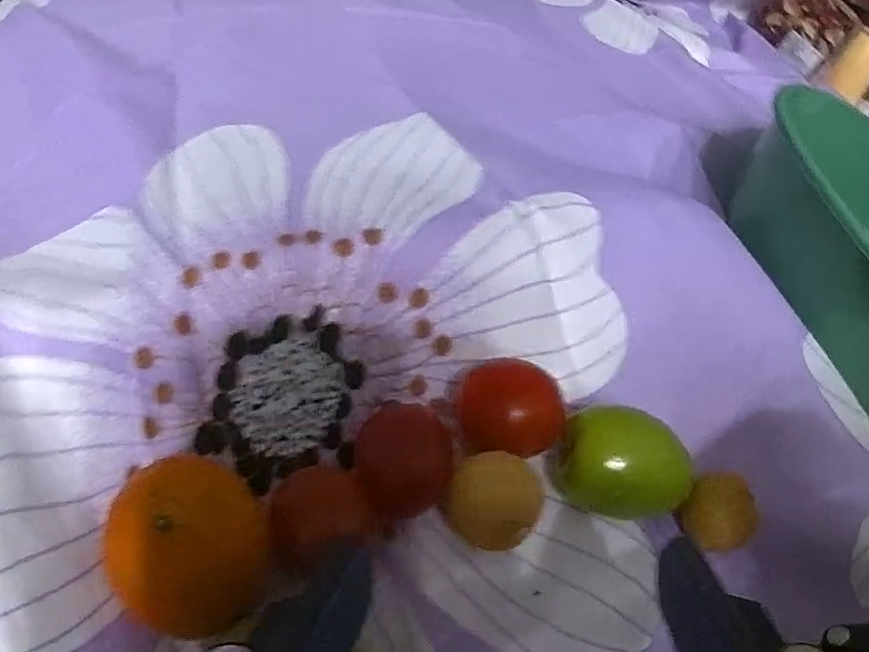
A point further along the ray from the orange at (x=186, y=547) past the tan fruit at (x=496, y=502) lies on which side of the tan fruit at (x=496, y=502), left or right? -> right
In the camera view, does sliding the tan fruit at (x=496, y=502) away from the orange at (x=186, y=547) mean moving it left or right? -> right
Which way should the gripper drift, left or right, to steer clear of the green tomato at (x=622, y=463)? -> left
